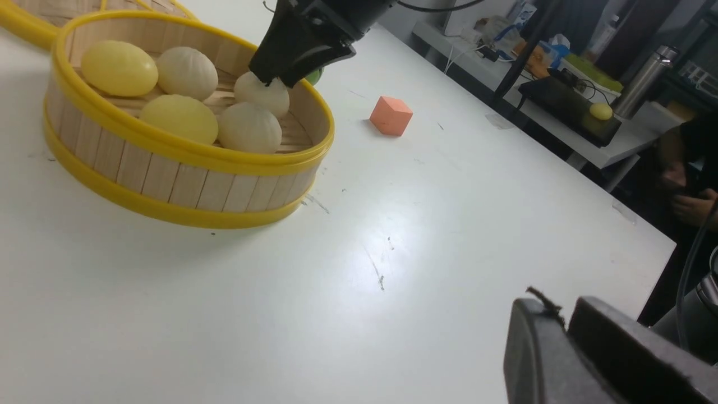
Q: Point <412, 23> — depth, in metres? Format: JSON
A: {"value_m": 1.368}
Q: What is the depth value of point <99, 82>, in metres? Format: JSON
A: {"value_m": 0.384}
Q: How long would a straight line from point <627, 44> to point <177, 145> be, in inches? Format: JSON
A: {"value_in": 74.6}
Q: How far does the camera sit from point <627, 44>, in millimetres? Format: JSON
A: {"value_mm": 1805}
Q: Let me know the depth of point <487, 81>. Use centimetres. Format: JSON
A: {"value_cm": 129.8}
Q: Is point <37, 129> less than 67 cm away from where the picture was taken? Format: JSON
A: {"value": true}
